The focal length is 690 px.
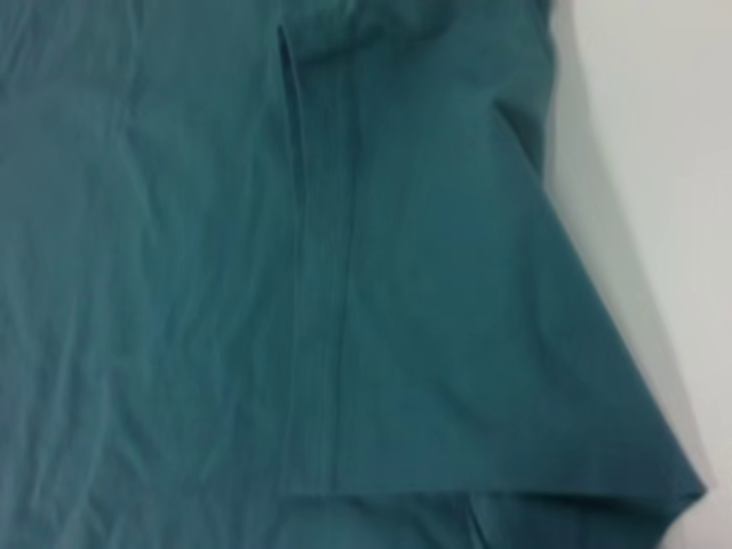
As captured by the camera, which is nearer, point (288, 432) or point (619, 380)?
point (619, 380)

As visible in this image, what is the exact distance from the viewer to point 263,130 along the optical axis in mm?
303

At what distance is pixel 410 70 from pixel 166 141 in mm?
128

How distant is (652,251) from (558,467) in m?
0.07

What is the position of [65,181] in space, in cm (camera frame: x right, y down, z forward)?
(-15.8, -4.9, 35.9)

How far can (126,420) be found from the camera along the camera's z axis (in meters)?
0.30

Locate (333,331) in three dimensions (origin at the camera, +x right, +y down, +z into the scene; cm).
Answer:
(-1.5, 2.1, 26.4)

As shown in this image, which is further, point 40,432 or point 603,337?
point 40,432

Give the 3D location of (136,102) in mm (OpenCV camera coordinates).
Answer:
(-117, -86, 346)

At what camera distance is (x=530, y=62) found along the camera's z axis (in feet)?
0.81

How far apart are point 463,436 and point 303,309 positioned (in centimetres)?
8.2

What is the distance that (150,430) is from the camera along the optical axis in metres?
0.29

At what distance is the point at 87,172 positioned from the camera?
0.35 m

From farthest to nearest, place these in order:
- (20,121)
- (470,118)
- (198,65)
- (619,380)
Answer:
(20,121)
(198,65)
(470,118)
(619,380)

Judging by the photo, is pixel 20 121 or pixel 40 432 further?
pixel 20 121

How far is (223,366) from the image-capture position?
285 mm

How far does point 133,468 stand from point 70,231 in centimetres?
12.7

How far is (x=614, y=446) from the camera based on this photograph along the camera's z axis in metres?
0.21

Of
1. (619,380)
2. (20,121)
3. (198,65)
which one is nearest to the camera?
(619,380)

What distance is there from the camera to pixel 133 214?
33.1cm

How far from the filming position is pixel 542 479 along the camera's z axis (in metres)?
0.22

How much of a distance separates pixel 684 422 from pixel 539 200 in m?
0.08

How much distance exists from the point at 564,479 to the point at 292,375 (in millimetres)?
107
